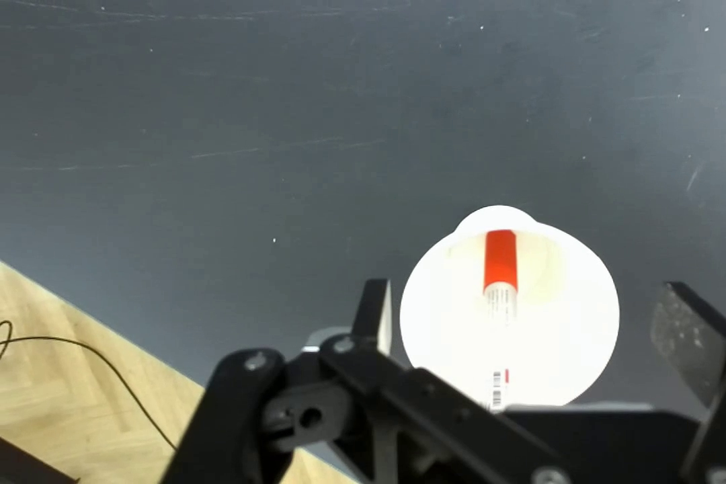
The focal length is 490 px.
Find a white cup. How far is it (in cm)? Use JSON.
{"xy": [560, 341], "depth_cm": 23.9}
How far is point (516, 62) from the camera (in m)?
0.279
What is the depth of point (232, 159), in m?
0.311
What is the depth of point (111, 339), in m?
1.245
